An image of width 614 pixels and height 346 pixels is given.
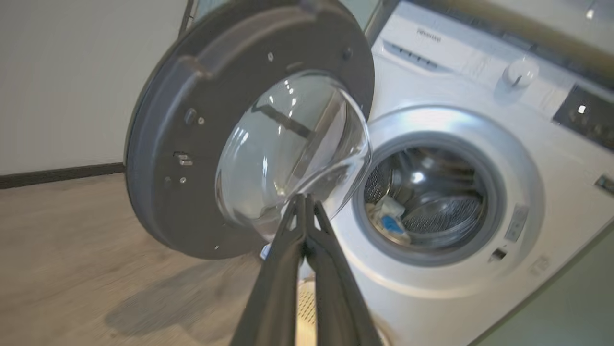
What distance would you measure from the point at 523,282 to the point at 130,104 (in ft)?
4.046

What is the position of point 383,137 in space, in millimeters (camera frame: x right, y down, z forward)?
(185, -71, 571)

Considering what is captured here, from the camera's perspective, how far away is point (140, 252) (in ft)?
2.214

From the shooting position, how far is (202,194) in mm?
310

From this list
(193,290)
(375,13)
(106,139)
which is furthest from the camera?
(106,139)

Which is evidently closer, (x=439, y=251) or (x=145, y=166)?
(x=145, y=166)

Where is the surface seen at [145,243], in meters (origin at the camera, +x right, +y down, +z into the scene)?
(-0.495, 0.235, 0.707)

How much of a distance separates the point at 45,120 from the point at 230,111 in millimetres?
797

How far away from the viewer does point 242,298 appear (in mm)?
682

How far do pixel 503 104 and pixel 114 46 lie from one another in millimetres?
1031

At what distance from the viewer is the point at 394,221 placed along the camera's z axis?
74.8 centimetres

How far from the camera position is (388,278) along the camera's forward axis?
623mm

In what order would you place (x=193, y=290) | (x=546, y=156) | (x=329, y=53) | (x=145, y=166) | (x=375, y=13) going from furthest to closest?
(x=193, y=290)
(x=375, y=13)
(x=546, y=156)
(x=329, y=53)
(x=145, y=166)

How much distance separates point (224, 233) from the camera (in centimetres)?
38.8

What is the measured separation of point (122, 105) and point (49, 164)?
29.1 centimetres

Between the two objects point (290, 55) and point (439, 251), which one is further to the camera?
point (439, 251)

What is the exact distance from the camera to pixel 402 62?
52.3 centimetres

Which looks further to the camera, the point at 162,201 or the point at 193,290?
the point at 193,290

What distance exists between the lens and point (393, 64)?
1.741ft

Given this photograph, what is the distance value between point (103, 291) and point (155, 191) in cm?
50.5

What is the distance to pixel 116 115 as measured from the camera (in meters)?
0.797

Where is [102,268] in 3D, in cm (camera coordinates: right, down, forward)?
(-53.5, 26.6, 59.0)

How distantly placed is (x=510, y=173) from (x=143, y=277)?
0.911m
